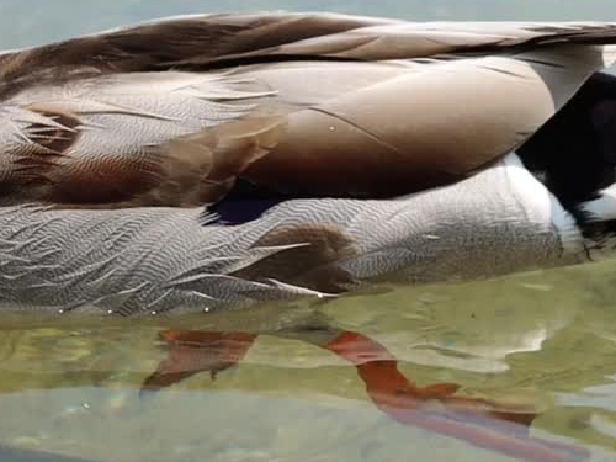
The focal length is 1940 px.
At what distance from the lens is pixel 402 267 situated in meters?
5.25

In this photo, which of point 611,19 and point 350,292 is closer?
point 350,292

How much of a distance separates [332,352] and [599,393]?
0.74 m

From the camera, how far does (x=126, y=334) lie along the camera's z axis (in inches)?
211

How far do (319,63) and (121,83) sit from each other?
0.54 meters

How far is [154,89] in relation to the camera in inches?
202

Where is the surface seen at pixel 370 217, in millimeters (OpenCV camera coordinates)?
(164, -36, 5128)

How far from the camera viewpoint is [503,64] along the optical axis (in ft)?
17.1

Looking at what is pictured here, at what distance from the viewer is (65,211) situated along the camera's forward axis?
508 cm

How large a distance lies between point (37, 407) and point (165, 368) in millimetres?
368

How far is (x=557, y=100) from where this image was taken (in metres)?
5.17

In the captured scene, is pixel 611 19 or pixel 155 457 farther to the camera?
pixel 611 19

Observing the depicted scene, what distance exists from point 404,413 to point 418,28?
1071mm

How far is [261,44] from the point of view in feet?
17.3

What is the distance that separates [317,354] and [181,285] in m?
0.44

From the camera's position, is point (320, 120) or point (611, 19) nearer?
point (320, 120)

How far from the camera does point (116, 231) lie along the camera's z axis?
16.7ft

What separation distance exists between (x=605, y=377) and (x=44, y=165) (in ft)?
5.21

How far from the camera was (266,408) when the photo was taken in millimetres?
5065

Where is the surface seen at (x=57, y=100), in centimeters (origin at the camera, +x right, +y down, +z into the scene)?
(-67, -35, 514)

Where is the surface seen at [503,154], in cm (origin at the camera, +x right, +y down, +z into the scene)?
(52, -20, 517)
